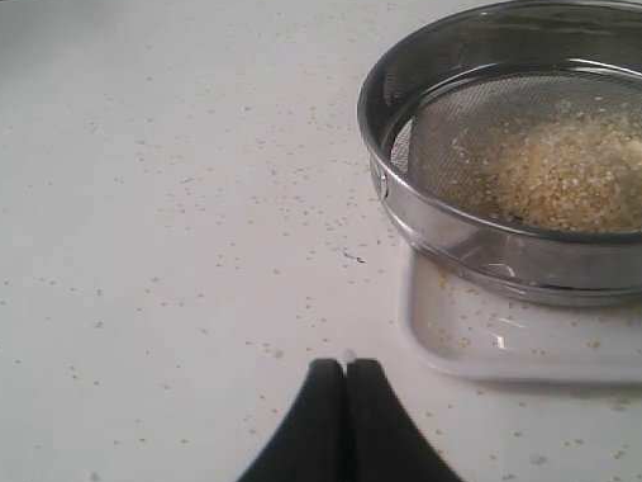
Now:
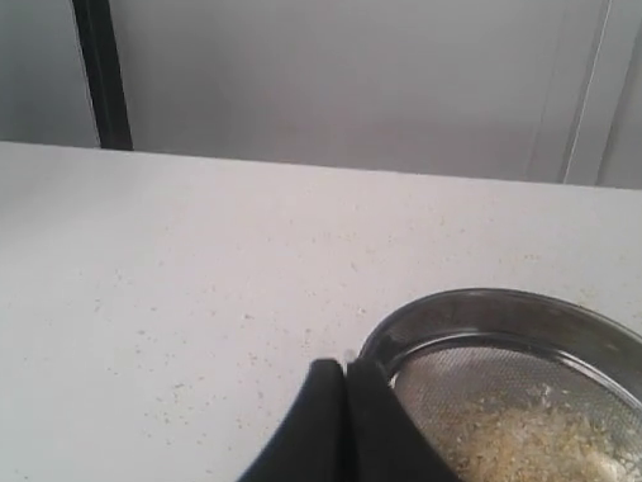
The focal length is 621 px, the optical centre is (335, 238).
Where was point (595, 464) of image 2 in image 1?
[638, 151]
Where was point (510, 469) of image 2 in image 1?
[543, 170]
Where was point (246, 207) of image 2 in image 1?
[228, 10]
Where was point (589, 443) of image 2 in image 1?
[629, 136]
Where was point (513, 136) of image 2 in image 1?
out of view
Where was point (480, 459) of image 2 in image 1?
[510, 171]
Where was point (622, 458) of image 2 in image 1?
out of view
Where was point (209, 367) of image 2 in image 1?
[216, 158]
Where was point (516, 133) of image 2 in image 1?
out of view
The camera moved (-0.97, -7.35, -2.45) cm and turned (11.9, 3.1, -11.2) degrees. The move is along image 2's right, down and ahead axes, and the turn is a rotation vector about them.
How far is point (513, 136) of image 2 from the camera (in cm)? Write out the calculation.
Match in image 1: out of view, so can't triangulate
Depth by eye ≈ 97.2 cm
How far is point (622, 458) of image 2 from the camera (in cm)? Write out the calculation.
Match in image 1: out of view, so can't triangulate
Depth by eye ≈ 36.3 cm
